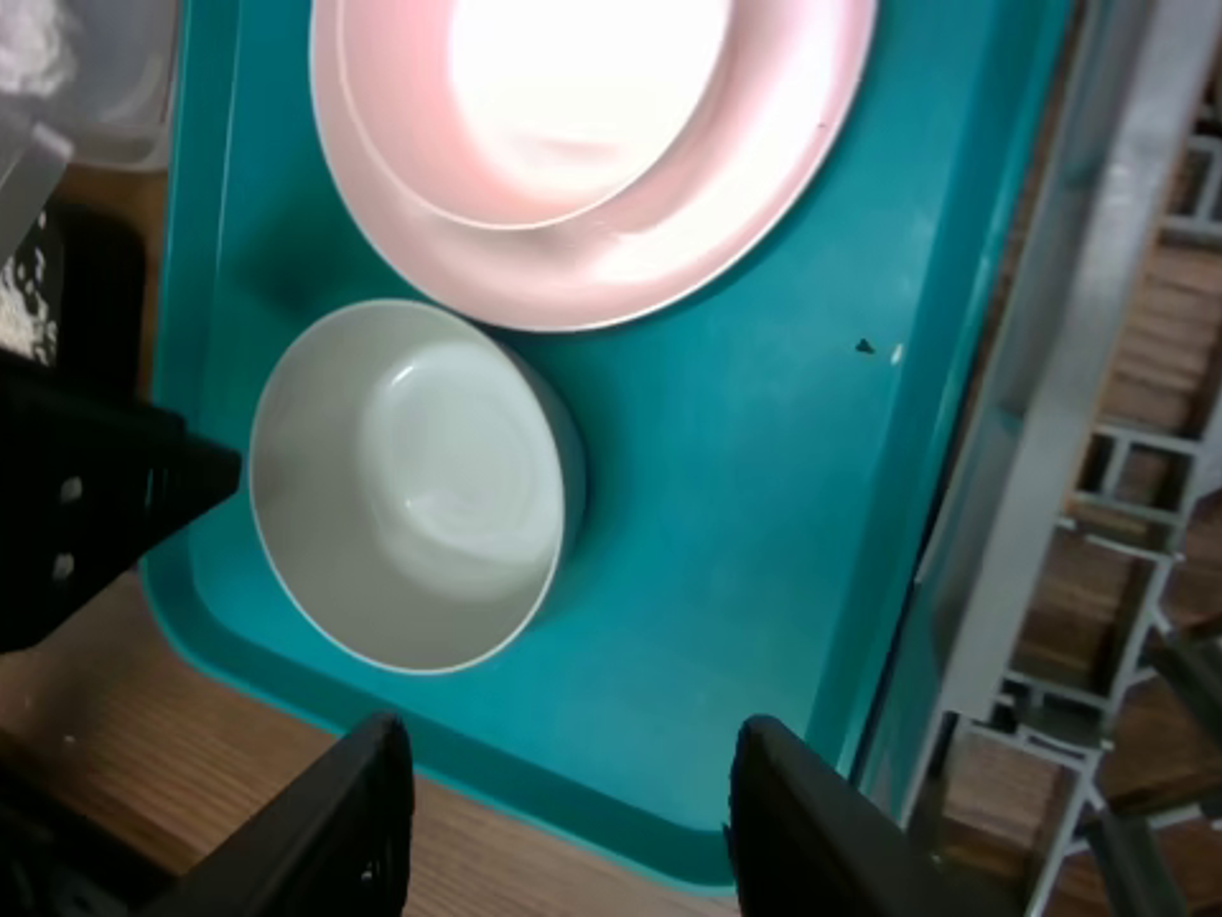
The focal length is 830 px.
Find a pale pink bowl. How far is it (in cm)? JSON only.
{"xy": [520, 100], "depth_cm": 27.5}
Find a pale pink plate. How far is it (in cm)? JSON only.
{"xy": [579, 276], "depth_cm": 26.8}
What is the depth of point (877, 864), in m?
0.061
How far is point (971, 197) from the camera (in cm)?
22.6
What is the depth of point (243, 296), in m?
0.341
